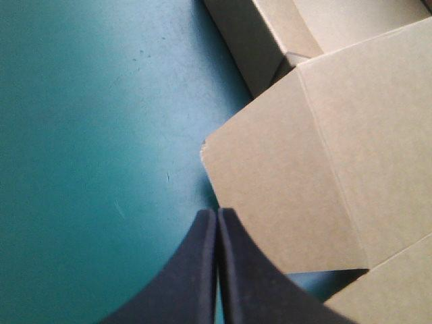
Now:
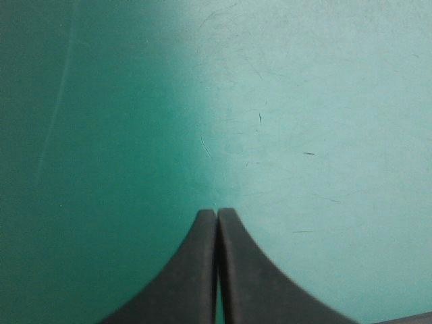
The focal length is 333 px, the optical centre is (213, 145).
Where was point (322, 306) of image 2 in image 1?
on the gripper
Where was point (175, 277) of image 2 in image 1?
on the gripper
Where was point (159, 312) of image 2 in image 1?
on the gripper
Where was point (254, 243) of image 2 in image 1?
on the gripper
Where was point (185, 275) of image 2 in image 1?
on the gripper
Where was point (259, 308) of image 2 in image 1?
on the gripper
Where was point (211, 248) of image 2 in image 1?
on the gripper
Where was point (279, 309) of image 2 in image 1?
on the gripper
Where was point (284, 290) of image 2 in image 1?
on the gripper
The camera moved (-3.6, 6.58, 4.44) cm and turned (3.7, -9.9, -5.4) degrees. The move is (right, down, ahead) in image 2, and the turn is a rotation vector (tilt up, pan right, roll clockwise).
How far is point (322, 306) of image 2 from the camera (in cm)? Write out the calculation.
In image 1: it moves with the camera, so can't triangulate
Estimated depth ≈ 6.3 cm
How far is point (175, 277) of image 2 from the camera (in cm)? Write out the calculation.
In image 1: it moves with the camera, so can't triangulate
Estimated depth ≈ 7.5 cm
